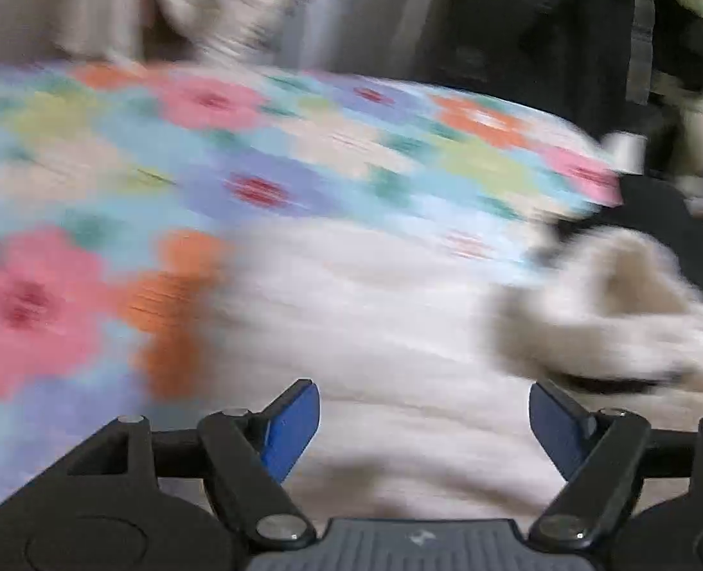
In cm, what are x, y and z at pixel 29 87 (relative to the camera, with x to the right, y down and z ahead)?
(-47.0, -27.0, 52.9)

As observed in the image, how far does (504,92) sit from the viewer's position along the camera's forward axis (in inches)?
40.71

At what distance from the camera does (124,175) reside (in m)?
0.43

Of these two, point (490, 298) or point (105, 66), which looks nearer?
point (490, 298)

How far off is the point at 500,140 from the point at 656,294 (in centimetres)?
46.8

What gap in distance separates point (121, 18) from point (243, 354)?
0.83m

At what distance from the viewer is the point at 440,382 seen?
0.723 ft

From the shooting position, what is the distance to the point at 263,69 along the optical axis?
2.230 feet

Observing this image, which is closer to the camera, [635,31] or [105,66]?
[105,66]

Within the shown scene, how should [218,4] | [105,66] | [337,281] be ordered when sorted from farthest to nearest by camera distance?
1. [218,4]
2. [105,66]
3. [337,281]

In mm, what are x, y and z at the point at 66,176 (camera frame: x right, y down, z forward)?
(-292, -106, 417)

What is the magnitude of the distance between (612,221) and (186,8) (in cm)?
80.2

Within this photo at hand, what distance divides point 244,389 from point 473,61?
1003 mm

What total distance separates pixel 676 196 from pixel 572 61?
658 millimetres

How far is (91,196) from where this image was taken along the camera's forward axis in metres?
0.40

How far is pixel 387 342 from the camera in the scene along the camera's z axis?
238 millimetres

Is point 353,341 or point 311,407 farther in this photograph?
point 353,341

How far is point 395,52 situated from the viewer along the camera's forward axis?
110.2 cm

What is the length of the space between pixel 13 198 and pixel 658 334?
1.779ft

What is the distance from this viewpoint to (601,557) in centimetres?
5.1

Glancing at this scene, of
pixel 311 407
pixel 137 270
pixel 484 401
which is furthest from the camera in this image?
pixel 137 270

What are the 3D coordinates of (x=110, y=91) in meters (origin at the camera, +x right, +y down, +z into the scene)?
(-0.332, -0.252, 0.551)

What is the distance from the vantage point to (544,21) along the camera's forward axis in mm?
940
